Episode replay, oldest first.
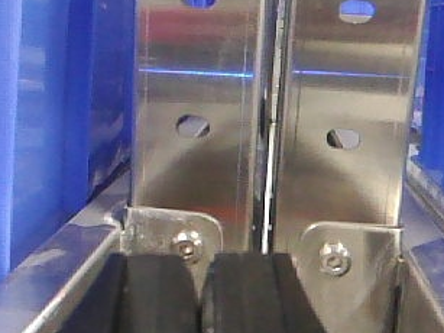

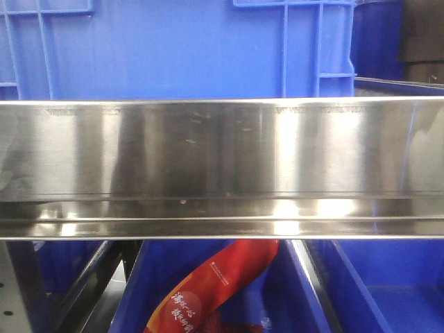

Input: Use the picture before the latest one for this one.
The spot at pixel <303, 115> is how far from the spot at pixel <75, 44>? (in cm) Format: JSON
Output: {"result_cm": 9.3}
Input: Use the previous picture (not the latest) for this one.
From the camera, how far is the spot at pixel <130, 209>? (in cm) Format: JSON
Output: {"result_cm": 28.8}
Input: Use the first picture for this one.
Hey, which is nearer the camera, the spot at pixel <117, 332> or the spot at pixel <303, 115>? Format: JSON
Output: {"result": "spot at pixel <117, 332>"}
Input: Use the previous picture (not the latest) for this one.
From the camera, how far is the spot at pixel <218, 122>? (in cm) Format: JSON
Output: {"result_cm": 28.4}
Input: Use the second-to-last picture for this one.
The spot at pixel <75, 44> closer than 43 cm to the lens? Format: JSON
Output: {"result": true}
